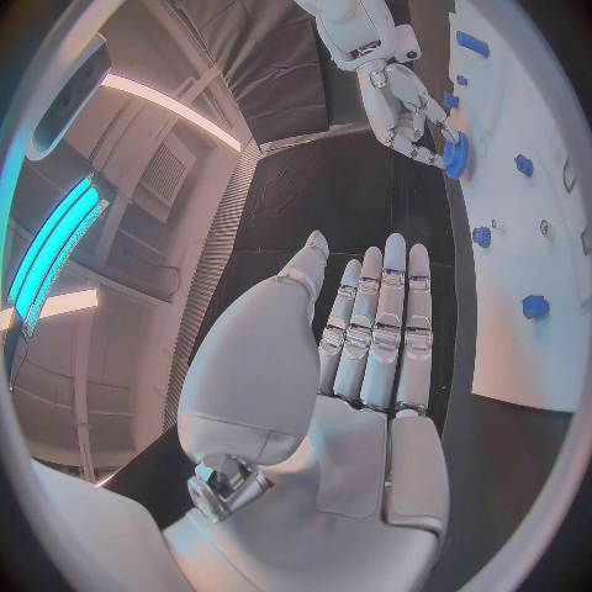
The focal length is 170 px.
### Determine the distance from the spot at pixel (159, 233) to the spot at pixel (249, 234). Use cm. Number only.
140.6

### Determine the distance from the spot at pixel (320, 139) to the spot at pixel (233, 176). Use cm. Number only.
95.2

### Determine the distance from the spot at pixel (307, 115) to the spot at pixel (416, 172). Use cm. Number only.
80.9

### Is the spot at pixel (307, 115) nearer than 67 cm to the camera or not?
No

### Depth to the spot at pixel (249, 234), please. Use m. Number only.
1.094

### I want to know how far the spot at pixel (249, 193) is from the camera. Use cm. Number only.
123.8

